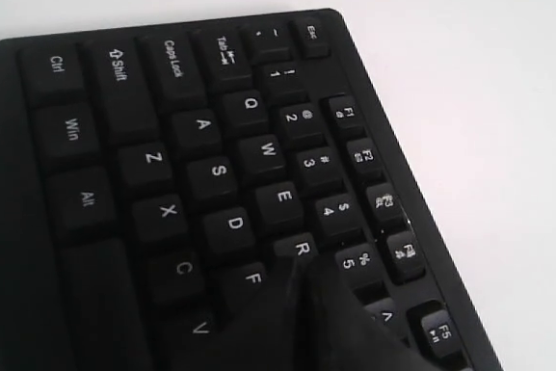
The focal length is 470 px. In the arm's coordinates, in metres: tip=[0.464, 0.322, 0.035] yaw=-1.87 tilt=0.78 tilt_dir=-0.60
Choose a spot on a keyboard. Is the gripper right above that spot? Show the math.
Keyboard: at (183, 164)
Spot straight below the gripper: (273, 326)
Gap right in the picture ≈ -0.032 m
Gap up in the picture ≈ 0.052 m
Picture right, in the arm's axes = (cos(yaw), sin(yaw)) = (cos(-1.87), sin(-1.87)) = (-0.295, -0.956)
Picture up, in the arm's axes = (-sin(yaw), cos(yaw)) = (0.956, -0.295)
Move = gap right × picture right + gap up × picture up = -0.032 × (-0.295, -0.956) + 0.052 × (0.956, -0.295) = (0.059, 0.015) m
Goal = tip + move = (0.464, 0.322) + (0.059, 0.015) = (0.523, 0.337) m
Length of the move = √(0.059² + 0.015²) = 0.061 m
Lined up (within 0.02 m)? 0.061 ≥ 0.02, so no
